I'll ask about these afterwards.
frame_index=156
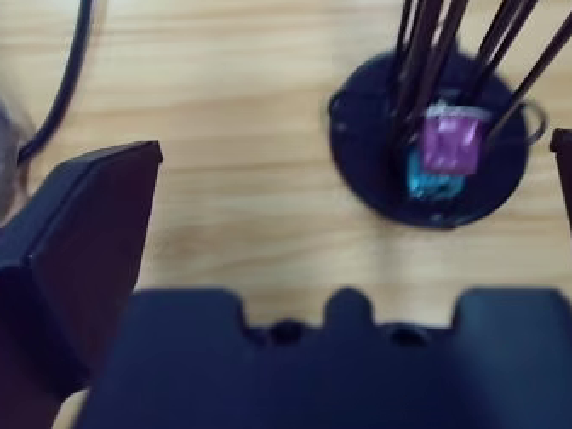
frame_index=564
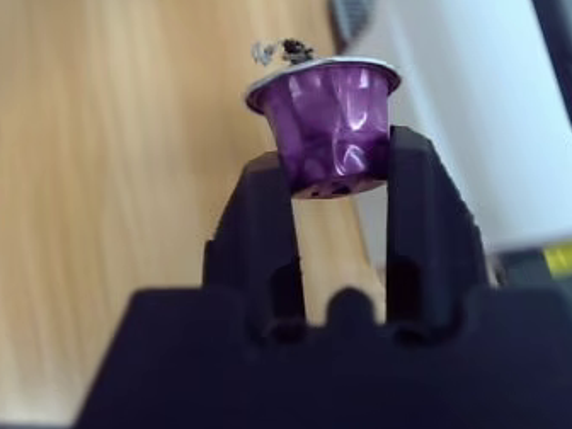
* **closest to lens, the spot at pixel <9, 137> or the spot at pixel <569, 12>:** The spot at pixel <569, 12>.
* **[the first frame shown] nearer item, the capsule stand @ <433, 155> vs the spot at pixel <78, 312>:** The spot at pixel <78, 312>.
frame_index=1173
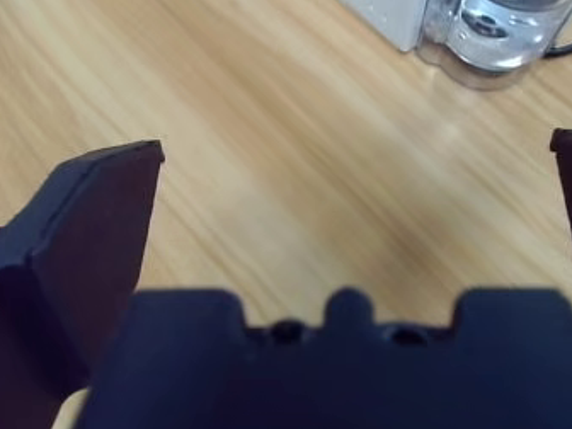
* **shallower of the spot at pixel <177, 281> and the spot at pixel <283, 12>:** The spot at pixel <177, 281>.
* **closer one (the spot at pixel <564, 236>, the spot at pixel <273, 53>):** The spot at pixel <564, 236>.
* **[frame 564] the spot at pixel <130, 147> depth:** 15.5 inches.
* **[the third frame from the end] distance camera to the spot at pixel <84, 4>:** 12.1 inches.
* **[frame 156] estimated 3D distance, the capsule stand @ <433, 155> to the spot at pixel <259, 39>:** 5.7 inches.
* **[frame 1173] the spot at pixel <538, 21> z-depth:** 9.8 inches.
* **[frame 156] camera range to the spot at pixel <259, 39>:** 11.8 inches.
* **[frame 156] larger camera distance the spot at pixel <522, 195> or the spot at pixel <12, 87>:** The spot at pixel <12, 87>.
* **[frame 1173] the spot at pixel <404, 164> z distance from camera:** 12.1 inches.
